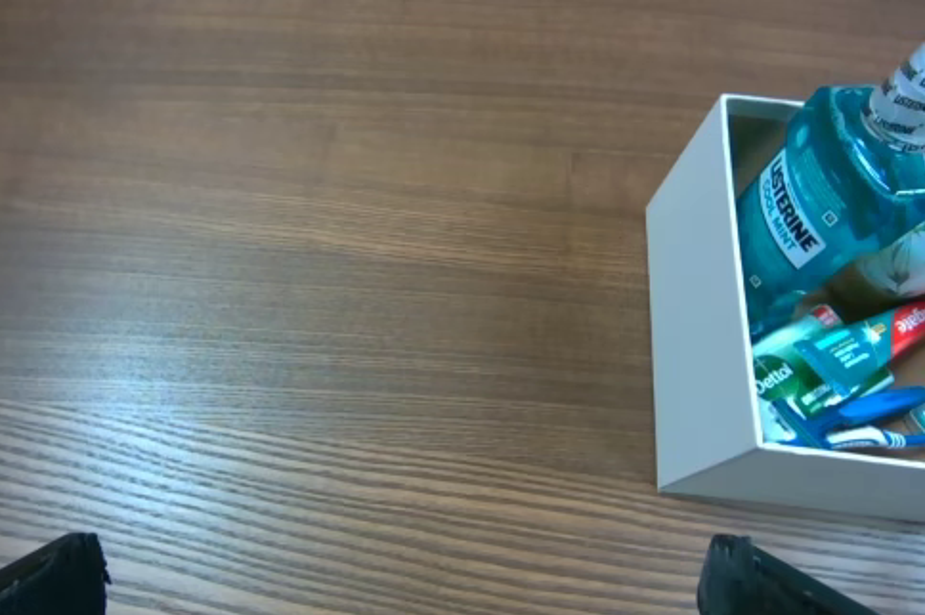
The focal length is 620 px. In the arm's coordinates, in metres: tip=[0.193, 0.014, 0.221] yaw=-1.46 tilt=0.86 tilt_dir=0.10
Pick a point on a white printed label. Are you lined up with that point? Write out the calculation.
White printed label: at (797, 239)
Where the gripper would land if lowered vertically: (396, 596)
Gap right in the picture ≈ 0.191 m
Gap up in the picture ≈ 0.160 m
Picture right, in the arm's axes = (cos(yaw), sin(yaw)) = (cos(-1.46), sin(-1.46)) = (0.111, -0.994)
Picture up, in the arm's axes = (-sin(yaw), cos(yaw)) = (0.994, 0.111)
Move = gap right × picture right + gap up × picture up = 0.191 × (0.111, -0.994) + 0.160 × (0.994, 0.111) = (0.180, -0.172) m
Target = tip + move = (0.193, 0.014) + (0.180, -0.172) = (0.373, -0.158) m
Distance to move = √(0.180² + (-0.172)²) = 0.249 m
Lined up (within 0.02 m)? 0.249 ≥ 0.02, so no
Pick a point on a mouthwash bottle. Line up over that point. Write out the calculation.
Mouthwash bottle: at (836, 199)
Where the gripper would land if lowered vertically: (396, 596)
Gap right in the picture ≈ 0.189 m
Gap up in the picture ≈ 0.160 m
Picture right, in the arm's axes = (cos(yaw), sin(yaw)) = (cos(-1.46), sin(-1.46)) = (0.111, -0.994)
Picture up, in the arm's axes = (-sin(yaw), cos(yaw)) = (0.994, 0.111)
Move = gap right × picture right + gap up × picture up = 0.189 × (0.111, -0.994) + 0.160 × (0.994, 0.111) = (0.180, -0.170) m
Target = tip + move = (0.193, 0.014) + (0.180, -0.170) = (0.373, -0.156) m
Distance to move = √(0.180² + (-0.170)²) = 0.248 m
Lined up to begin with (within 0.02 m)? 0.248 ≥ 0.02, so no
